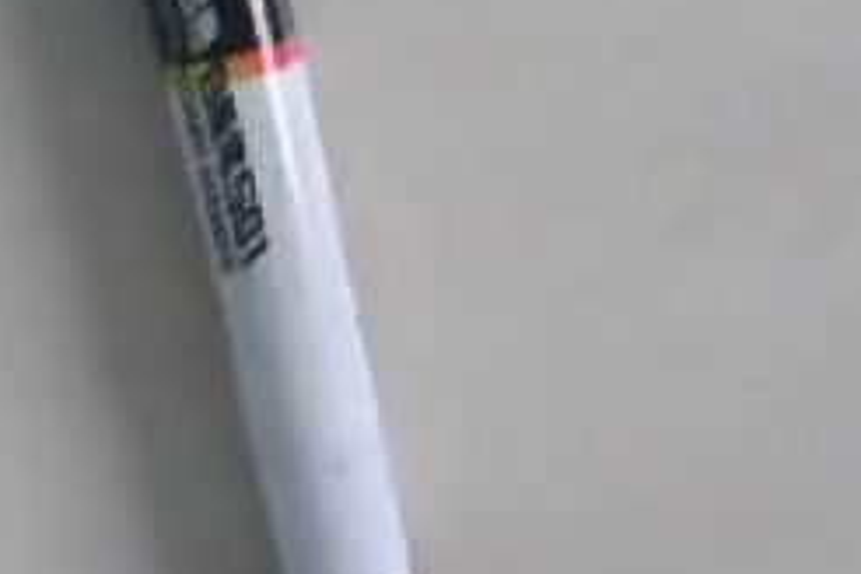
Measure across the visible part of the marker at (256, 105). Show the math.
Actual span ≈ 1.5 cm
Edge pixels: (172, 124), (309, 94)
Span in pixels = sqrt((309 - 172)^2 + (124 - 94)^2) = 140 px
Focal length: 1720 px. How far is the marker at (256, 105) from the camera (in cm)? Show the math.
Distance from the camera = focal length * actual span / span in pixels = 1720 * 1.5 / 140 = 18.4 cm
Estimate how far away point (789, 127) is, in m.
0.199
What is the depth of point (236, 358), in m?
0.187
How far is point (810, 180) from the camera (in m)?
0.202
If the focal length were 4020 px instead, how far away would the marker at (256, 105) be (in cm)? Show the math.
Distance from the camera = focal length * actual span / span in pixels = 4020 * 1.5 / 140 = 43.1 cm
